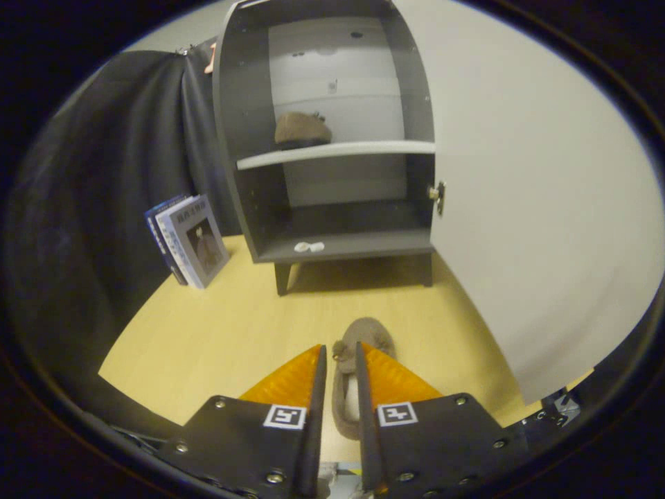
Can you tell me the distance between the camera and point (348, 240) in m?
0.442

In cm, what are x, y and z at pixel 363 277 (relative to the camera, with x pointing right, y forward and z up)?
(6.9, 50.6, -7.2)

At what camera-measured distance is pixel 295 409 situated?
62mm

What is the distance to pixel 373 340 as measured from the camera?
26.3 centimetres

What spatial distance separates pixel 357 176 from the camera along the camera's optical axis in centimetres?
61.1

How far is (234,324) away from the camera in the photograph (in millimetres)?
410

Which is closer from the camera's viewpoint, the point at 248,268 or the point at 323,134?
the point at 323,134

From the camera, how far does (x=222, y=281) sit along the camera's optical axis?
543 mm

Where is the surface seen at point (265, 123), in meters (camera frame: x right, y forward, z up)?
(-0.159, 0.437, 0.339)

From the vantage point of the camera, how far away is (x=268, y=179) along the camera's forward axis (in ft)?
1.578

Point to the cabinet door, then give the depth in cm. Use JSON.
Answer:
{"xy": [530, 208], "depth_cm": 13.8}

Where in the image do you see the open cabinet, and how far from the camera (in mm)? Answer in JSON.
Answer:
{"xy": [355, 222], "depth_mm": 519}

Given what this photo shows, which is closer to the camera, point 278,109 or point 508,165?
point 508,165

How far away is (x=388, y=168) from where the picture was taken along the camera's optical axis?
1.939ft

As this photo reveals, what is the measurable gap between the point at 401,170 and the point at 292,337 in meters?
0.559

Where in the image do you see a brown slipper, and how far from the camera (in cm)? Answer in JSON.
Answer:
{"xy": [365, 333], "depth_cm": 28.3}

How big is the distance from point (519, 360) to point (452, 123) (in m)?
0.338

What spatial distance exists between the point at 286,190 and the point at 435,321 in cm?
53.6

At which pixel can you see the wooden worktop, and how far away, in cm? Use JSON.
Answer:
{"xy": [226, 326], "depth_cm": 40.4}

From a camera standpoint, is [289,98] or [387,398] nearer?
[387,398]

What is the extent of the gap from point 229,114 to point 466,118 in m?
0.345
